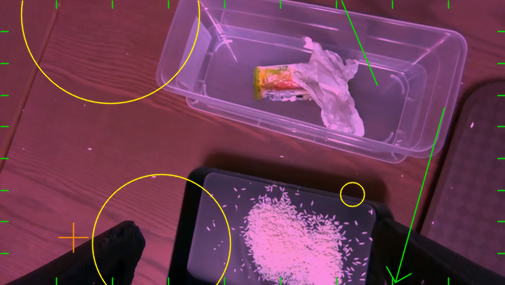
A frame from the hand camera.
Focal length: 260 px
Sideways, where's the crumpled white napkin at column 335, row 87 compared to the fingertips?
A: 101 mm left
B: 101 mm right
B
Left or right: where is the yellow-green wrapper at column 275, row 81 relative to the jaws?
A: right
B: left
A
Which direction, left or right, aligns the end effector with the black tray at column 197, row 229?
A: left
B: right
A
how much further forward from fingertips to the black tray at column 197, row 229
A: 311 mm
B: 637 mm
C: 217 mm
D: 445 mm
C
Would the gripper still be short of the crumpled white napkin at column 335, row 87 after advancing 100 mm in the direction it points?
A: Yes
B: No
A
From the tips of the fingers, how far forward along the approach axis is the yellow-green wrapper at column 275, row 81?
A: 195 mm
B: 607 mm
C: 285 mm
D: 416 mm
C
